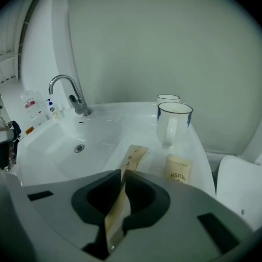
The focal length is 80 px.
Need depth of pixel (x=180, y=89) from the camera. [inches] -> 14.4 in
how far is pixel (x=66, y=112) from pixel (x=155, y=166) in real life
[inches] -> 29.9 in
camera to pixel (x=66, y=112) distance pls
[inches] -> 21.0 in
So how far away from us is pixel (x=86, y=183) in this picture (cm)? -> 6.0 cm
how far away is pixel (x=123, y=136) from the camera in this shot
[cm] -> 25.6 cm
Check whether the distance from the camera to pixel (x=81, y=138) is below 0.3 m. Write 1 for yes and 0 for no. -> 0
